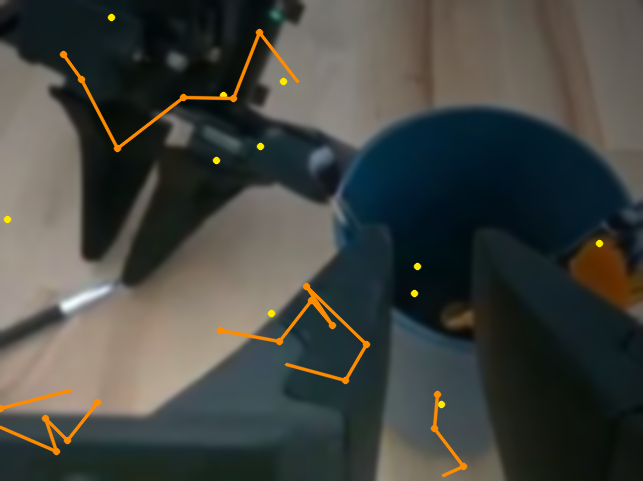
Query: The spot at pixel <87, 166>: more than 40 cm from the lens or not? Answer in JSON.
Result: {"value": false}
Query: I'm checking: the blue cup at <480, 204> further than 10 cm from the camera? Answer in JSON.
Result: {"value": true}
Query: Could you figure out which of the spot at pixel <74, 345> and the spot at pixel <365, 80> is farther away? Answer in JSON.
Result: {"value": "spot at pixel <365, 80>"}
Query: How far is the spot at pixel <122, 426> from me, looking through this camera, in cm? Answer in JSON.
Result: {"value_cm": 3.6}
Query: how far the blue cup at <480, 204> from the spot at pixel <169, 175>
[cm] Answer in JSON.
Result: {"value_cm": 13.0}
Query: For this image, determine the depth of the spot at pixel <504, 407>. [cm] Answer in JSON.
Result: {"value_cm": 9.0}
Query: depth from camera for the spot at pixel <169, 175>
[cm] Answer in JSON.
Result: {"value_cm": 29.6}
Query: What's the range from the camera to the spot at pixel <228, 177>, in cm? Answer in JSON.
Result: {"value_cm": 28.7}
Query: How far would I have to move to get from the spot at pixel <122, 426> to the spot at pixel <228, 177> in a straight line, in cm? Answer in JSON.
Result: {"value_cm": 25.5}
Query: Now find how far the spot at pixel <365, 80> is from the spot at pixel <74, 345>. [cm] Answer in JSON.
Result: {"value_cm": 20.9}
